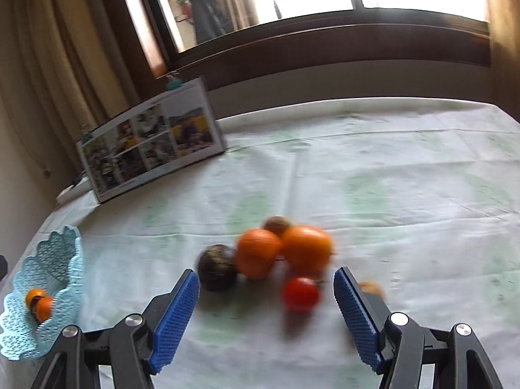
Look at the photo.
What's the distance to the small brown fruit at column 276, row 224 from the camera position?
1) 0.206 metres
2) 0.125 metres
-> 1
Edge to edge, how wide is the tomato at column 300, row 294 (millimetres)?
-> 26 millimetres
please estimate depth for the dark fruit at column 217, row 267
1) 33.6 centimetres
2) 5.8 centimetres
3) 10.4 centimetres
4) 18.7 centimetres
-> 4
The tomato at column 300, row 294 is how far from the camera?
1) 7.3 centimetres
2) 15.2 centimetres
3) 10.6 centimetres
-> 2
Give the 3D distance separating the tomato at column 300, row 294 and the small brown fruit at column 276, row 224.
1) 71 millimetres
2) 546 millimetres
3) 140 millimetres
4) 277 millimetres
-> 1
